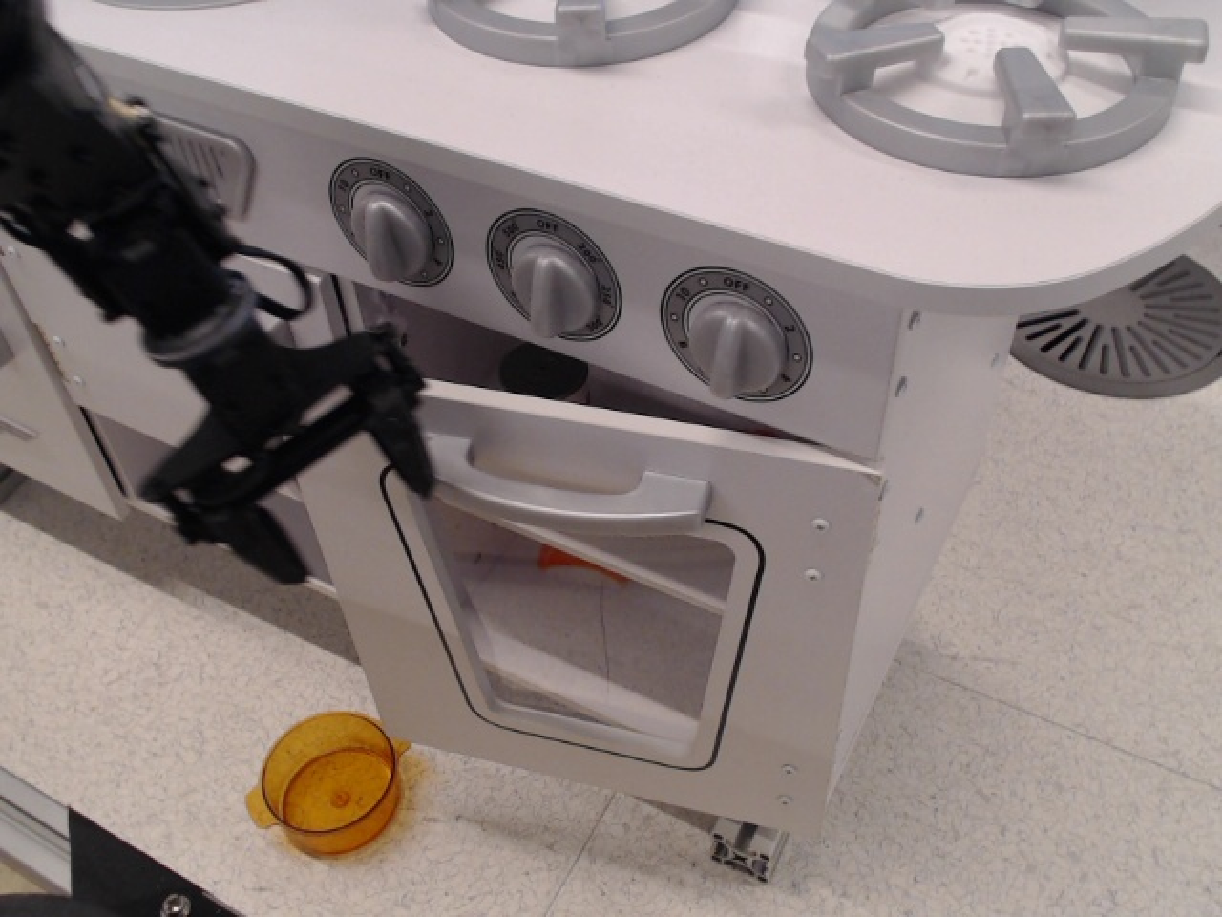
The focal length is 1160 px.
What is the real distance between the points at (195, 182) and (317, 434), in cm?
9.7
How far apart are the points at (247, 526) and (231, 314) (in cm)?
8.2
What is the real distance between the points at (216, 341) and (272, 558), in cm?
9.6
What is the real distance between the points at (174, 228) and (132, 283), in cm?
2.1
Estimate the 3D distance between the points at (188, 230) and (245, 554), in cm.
12.4
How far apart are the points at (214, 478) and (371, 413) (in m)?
0.059
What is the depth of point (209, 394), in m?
0.379
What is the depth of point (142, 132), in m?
0.324
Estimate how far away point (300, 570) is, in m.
0.434
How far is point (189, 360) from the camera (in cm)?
36.2
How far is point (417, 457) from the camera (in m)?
0.434
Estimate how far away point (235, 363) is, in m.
0.378
